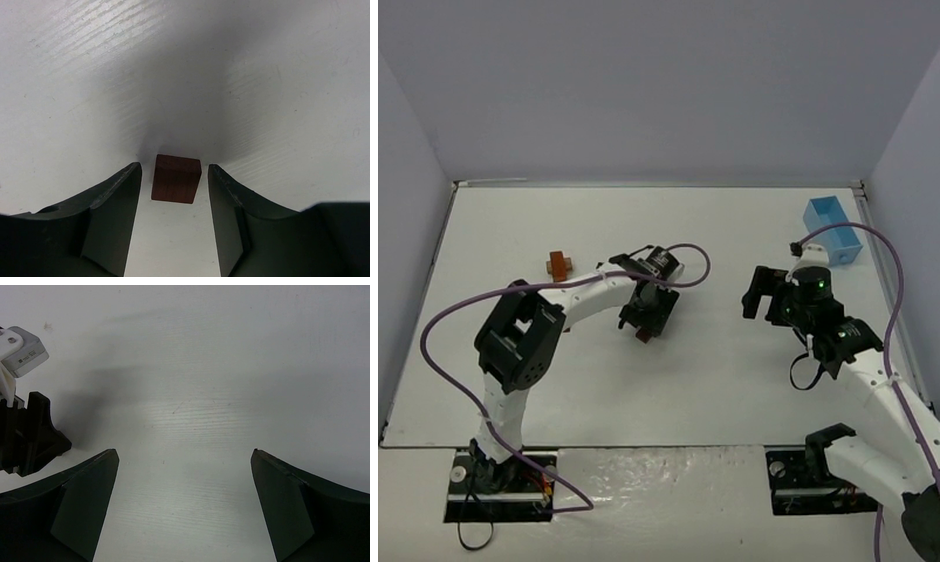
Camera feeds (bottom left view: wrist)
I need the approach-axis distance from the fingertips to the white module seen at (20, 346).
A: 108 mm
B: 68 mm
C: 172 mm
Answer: A
